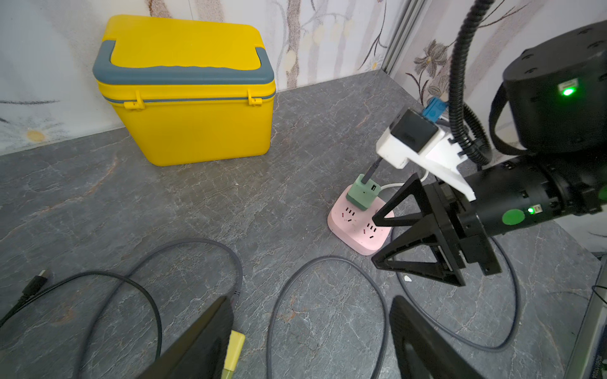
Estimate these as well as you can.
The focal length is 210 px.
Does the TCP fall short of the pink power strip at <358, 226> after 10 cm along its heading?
Yes
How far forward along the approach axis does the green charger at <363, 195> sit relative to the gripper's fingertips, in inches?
9.1
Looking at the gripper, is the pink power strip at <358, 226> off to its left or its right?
right
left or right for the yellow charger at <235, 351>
left
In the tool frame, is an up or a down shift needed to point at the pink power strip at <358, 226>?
down
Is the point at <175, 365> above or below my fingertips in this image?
Below
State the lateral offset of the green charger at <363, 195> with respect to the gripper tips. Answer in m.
right: 0.086
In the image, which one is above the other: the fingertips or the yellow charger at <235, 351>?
The fingertips
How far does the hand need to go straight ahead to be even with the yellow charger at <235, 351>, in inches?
2.7
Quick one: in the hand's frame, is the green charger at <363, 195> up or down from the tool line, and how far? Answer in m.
down: 0.073
